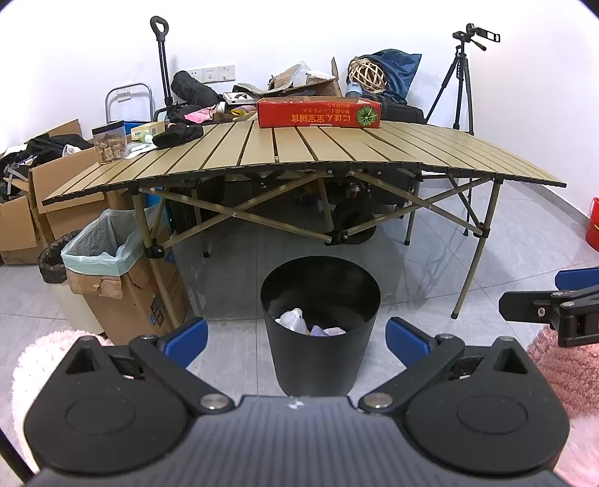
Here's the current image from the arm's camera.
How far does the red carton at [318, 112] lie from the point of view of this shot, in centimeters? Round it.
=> 68
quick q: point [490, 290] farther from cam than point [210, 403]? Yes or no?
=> Yes.
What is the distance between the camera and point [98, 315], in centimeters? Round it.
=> 61
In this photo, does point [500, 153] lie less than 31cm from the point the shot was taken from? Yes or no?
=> No.
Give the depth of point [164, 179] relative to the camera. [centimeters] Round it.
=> 40
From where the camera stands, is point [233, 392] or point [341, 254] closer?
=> point [233, 392]
